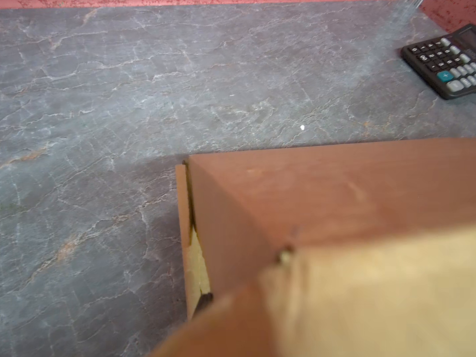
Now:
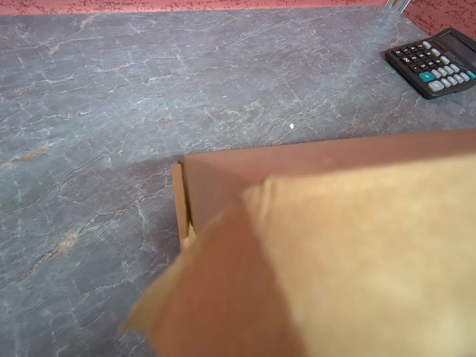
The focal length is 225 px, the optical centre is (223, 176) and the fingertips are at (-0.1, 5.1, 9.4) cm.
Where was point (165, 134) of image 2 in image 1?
[170, 134]
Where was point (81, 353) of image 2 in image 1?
out of view
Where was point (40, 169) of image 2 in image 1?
[40, 170]
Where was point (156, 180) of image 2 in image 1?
[161, 183]
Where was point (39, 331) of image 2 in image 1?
[36, 344]
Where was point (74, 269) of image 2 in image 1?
[74, 279]
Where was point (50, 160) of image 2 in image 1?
[50, 162]
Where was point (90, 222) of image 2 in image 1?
[92, 227]
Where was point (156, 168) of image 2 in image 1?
[160, 170]
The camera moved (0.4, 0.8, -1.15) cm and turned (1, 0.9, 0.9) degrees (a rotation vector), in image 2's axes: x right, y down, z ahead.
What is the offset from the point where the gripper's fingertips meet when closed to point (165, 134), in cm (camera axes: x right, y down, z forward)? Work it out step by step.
In image 1: (170, 134)
Lens distortion: small
With the camera's turn undone = (170, 134) rotated by (-1, -0.9, -0.9) degrees = (166, 139)
Parallax in y = 139 - 134 = 5 px, too small to triangulate
Estimated depth ≈ 26.3 cm
Right of the camera ≈ -6.7 cm
Down from the camera ≈ -4.6 cm
Offset = (right, down, depth) - fingertips = (-6.7, -4.6, 26.3) - (-0.1, 5.1, 9.4) = (-6.6, -9.7, 16.9) cm
Between the fingers? no
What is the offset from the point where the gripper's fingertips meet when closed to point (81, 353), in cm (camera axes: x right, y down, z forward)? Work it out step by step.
In image 1: out of view, so can't triangulate
Estimated depth ≈ 15.7 cm
Right of the camera ≈ -9.9 cm
Down from the camera ≈ 11.6 cm
Offset = (right, down, depth) - fingertips = (-9.9, 11.6, 15.7) - (-0.1, 5.1, 9.4) = (-9.8, 6.5, 6.3) cm
Between the fingers? no
